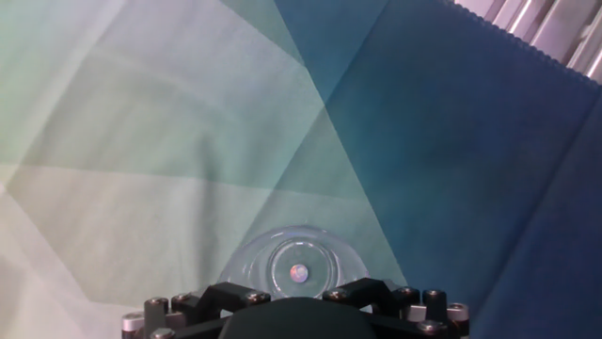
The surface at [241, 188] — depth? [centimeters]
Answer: The surface at [241, 188] sits about 38.1 centimeters away.
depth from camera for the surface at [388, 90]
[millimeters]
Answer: Around 387 millimeters.
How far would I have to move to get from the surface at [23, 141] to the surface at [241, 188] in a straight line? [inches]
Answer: 8.1 inches
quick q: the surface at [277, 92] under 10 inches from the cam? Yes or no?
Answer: No.
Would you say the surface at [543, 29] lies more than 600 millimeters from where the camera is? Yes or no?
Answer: No.
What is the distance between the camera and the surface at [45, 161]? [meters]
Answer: Approximately 0.388 meters.
